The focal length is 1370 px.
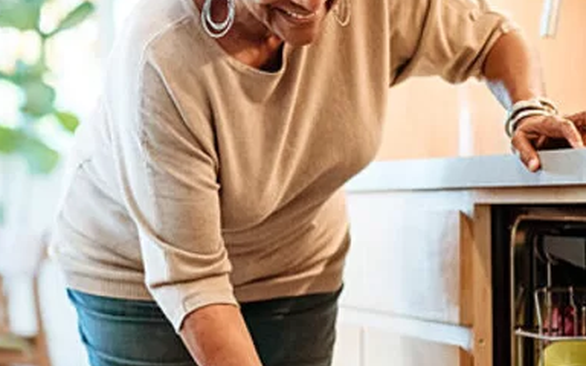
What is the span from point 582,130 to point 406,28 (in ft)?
0.82

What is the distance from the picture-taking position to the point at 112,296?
1.65 m

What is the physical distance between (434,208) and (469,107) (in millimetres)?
668

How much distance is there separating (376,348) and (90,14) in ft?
11.7

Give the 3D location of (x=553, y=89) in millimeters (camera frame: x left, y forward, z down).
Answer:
(-470, 2461, -170)

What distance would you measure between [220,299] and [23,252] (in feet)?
10.3

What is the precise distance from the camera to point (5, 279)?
4.89 metres

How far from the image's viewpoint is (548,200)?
1512 millimetres

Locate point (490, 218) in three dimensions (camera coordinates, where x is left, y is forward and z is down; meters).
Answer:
(-0.25, 1.71, 0.04)

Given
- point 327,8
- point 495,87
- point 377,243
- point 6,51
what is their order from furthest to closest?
point 6,51
point 377,243
point 495,87
point 327,8

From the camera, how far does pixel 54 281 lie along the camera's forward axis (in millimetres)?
5862

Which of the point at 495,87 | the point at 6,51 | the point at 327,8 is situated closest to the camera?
the point at 327,8

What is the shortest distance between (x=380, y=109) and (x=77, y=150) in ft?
1.33

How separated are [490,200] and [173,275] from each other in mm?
451

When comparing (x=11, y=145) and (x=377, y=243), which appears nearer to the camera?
(x=377, y=243)

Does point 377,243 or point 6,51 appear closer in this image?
point 377,243

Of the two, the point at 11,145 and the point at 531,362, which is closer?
the point at 531,362

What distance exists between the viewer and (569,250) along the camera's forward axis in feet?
5.31

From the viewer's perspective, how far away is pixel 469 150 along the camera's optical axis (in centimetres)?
241

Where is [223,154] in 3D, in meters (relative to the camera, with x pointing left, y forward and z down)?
(0.07, 1.48, -0.03)

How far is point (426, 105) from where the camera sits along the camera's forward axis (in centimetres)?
254

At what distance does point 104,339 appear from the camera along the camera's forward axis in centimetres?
166

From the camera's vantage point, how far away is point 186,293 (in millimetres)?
1400
